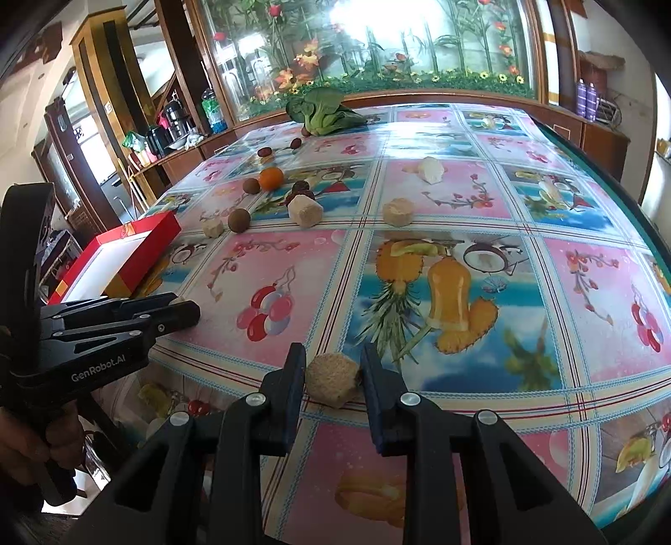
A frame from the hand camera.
Estimate depth: the surface at (522,236). (Unit: cm) Leave out the unit.
Answer:
16.0
In terms of distance from the camera, does the surface at (495,271) exceed the surface at (233,419)? Answer yes or no.
Answer:
Yes.
Which is more close to camera, the surface at (241,429) or the surface at (483,216)?
Answer:
surface at (241,429)
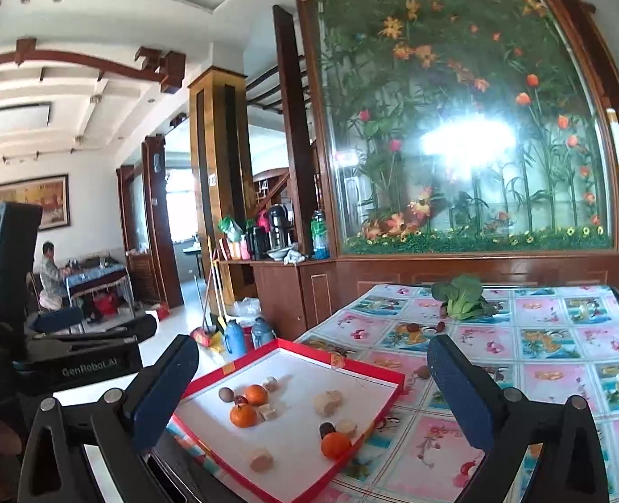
Estimate depth: the surface at (229,235). (Unit: cm) Leave out the unit.
Answer:
207.3
In terms of distance from the camera, does the surface at (79,261) exceed the surface at (208,242)? Answer yes or no.
Answer:
Yes.
Which is more close to camera, the surface at (309,415) or the surface at (195,155)?
Answer:
surface at (309,415)
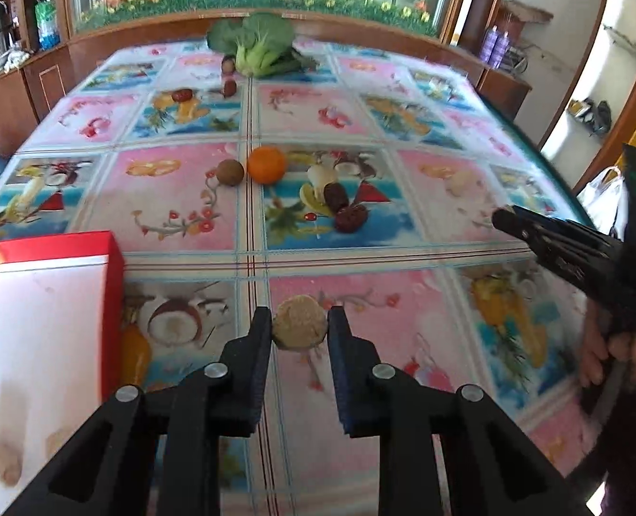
Estimate depth: the surface at (435,371). (Unit: cm) Leave out the unit.
Answer:
16.4
In terms of distance from the camera, does the surface at (148,39) exceed the surface at (402,282)? Answer yes or no.
Answer:
Yes.
Which is more close to camera, the surface at (196,50) or the surface at (226,323)?
Answer:
surface at (226,323)
